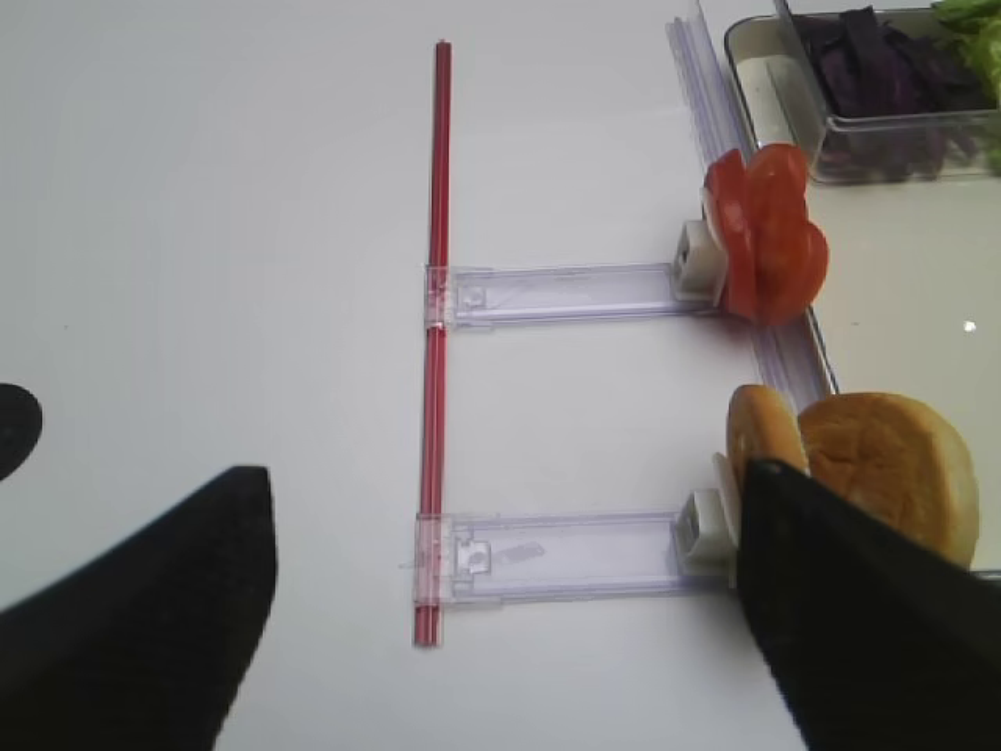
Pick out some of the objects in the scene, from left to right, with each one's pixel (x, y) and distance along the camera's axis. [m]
1. black round object: [21, 415]; 0.384 m
2. red rod: [427, 623]; 0.318 m
3. red tomato slice: [726, 179]; 0.373 m
4. bread bun: [760, 423]; 0.267 m
5. red tomato slice: [793, 262]; 0.353 m
6. clear plastic container: [840, 149]; 0.430 m
7. bread bun: [895, 459]; 0.278 m

